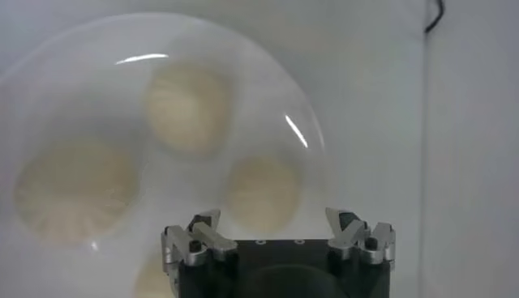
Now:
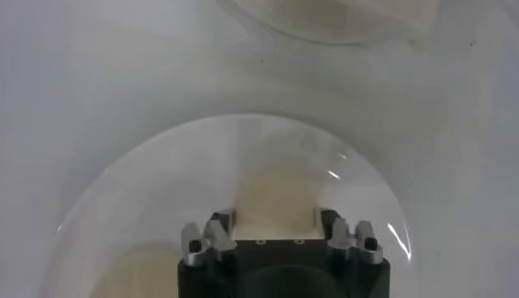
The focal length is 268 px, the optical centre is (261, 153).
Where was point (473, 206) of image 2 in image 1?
[363, 112]
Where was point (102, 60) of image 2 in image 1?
out of view
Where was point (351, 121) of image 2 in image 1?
[260, 39]
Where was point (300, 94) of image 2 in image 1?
[214, 12]
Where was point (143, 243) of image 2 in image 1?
[74, 136]
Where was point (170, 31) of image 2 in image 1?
out of view
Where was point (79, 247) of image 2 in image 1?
[2, 136]
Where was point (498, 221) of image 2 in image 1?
[381, 124]
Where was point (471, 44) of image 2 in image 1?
out of view
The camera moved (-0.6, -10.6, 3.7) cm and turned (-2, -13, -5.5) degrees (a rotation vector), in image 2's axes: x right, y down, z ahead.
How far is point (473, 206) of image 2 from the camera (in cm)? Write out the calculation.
In image 1: (363, 112)
Lens distortion: small
Corrected for the turn = (363, 112) rotated by (2, 13, 5.5) degrees = (446, 111)
Shift in y = 111 − 206 = -95 px
Pixels from centre = 111 − 153 = -42 px
Depth = (focal length × move down − pixels from centre × move ahead) ÷ shift = (268 × (-10.6) − (-42) × 3.7) ÷ (-95) = (-2840.8 − (-155.4)) ÷ (-95) = -2685.4 ÷ (-95) = 28.3 cm
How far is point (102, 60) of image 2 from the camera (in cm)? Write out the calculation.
In image 1: out of view, so can't triangulate
Depth by eye ≈ 20.9 cm
